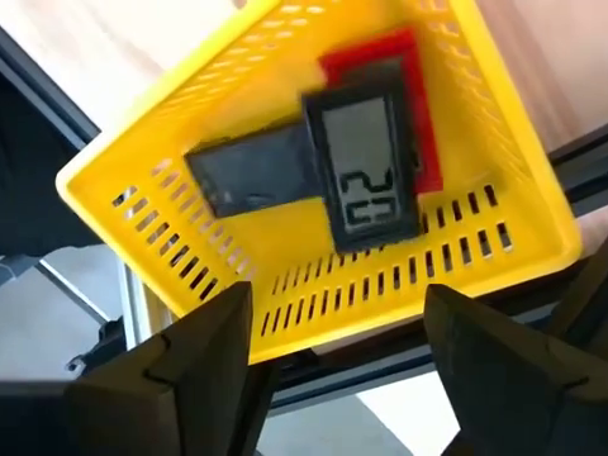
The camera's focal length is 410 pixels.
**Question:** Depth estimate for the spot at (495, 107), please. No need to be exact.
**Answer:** Close to 11 centimeters.

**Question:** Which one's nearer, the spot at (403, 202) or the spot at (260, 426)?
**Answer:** It looks like the spot at (403, 202) is nearer.

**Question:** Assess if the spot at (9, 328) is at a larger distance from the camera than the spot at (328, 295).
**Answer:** Yes

